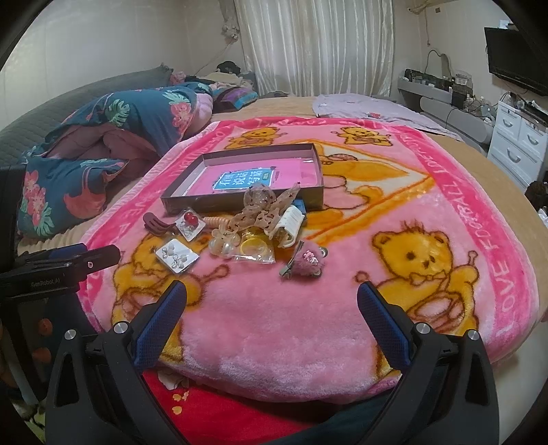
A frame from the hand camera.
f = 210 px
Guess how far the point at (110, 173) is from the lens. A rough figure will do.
approximately 49 cm
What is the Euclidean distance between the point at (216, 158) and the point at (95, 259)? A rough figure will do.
approximately 46 cm
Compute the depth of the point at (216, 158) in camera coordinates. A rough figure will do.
approximately 54 cm
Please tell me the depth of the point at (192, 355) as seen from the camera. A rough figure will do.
approximately 20 cm
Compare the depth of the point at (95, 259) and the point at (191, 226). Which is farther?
the point at (191, 226)
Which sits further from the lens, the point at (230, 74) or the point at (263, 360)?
the point at (230, 74)
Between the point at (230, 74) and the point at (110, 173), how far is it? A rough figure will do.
approximately 247 cm
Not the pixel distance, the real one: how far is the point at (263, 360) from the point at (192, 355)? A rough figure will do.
approximately 9 cm
